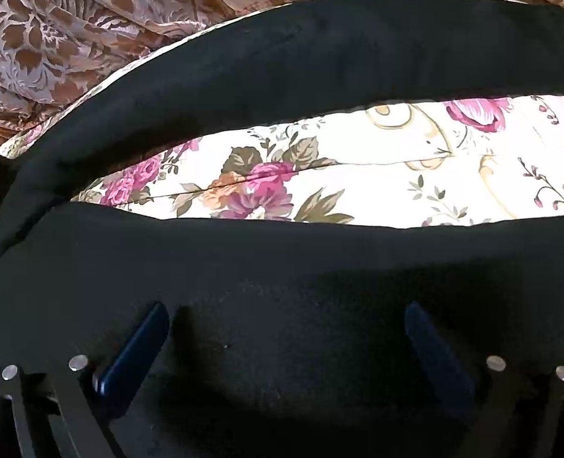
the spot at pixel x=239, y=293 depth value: 11.2 cm
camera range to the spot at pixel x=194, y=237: 13.5 cm
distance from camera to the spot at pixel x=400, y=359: 8.6 cm
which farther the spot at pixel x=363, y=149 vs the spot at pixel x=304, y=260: the spot at pixel x=363, y=149
